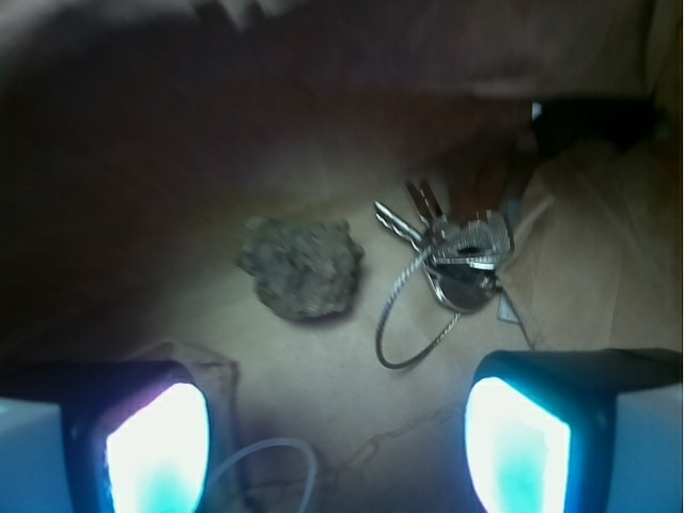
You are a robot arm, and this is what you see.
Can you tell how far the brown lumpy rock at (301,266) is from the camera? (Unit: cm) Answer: 10.5
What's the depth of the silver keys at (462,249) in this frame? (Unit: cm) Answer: 11.3
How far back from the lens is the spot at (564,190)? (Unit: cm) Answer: 12.6
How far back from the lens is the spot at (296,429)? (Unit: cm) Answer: 10.9
